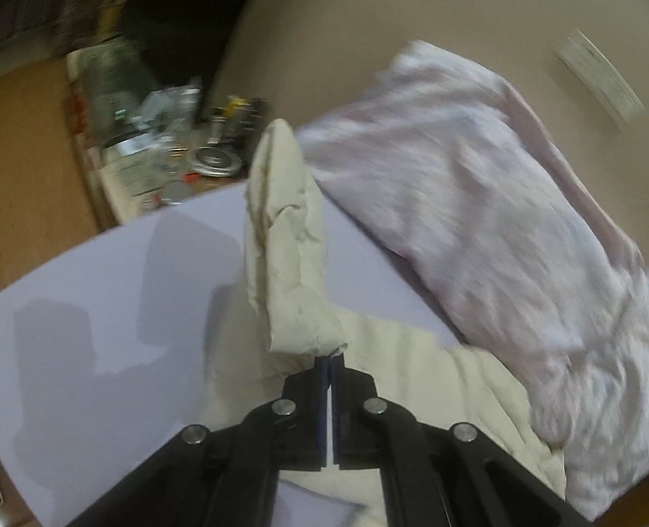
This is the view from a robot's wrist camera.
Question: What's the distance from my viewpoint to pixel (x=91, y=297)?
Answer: Around 18.0 centimeters.

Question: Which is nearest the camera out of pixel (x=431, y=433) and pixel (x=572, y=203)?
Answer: Pixel (x=431, y=433) sits closer.

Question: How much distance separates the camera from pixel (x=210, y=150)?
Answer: 69.5 centimeters from the camera.

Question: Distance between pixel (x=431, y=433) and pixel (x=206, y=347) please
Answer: Just about 19.6 centimeters.

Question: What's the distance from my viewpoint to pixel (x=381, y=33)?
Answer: Close to 44.3 centimeters.

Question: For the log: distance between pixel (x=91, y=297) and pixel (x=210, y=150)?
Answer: Straight line: 62.3 centimeters.

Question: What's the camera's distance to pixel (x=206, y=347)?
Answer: It's 21.5 centimeters away.

